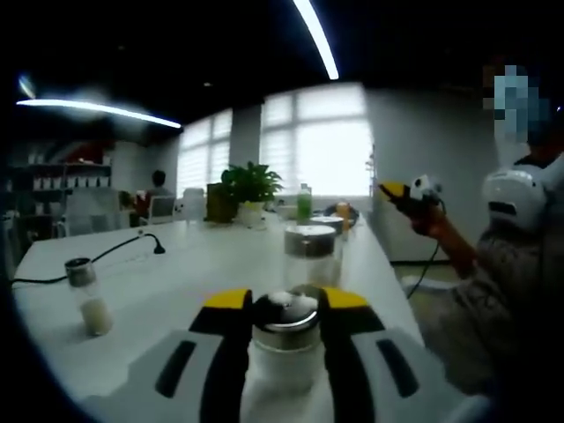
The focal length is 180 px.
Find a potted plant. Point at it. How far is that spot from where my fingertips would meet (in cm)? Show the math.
Where the fingertips would meet: pixel (283, 279), depth: about 12.4 cm
Potted plant: pixel (251, 185), depth: about 100.5 cm
Forward = object depth - fingertip depth = 100.5 - 12.4 = 88.1 cm
Right of the fingertips: about -19.3 cm
Down from the fingertips: about -18.0 cm
Total distance = sqrt(forward^2 + right^2 + down^2) = sqrt(88.1^2 + (-19.3)^2 + (-18.0)^2) = 92.0 cm
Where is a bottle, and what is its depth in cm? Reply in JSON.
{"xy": [304, 196], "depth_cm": 75.5}
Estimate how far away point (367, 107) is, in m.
2.162
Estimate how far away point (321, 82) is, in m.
2.384
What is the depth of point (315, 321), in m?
0.099
